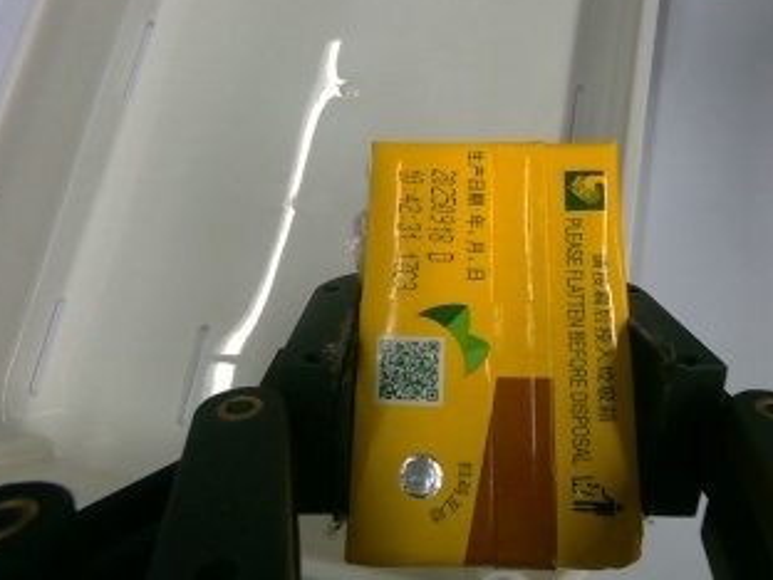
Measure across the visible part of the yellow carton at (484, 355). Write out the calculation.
Physical span: about 4.1 cm
Opposite edges: (360, 355), (628, 355)
Span in the image = 628 - 360 = 268 px
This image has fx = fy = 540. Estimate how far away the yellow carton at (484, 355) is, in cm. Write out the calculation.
Depth = focal length * physical span / span in the image = 540 * 4.1 / 268 = 8.3 cm
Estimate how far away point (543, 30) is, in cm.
21.3
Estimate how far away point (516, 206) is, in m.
0.088
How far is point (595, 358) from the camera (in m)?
0.082
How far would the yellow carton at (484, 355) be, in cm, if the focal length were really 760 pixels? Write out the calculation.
Depth = focal length * physical span / span in the image = 760 * 4.1 / 268 = 11.6 cm
